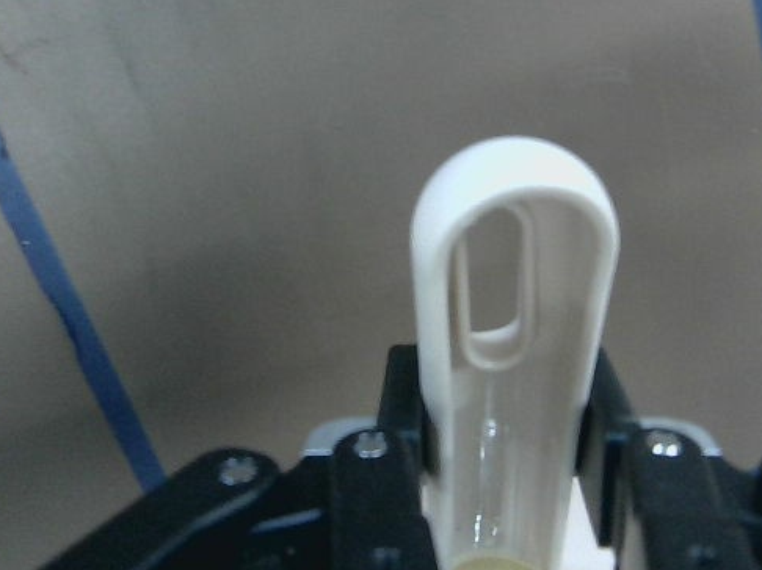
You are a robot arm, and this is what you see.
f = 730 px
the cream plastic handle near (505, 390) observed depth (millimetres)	154
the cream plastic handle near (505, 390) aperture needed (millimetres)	33
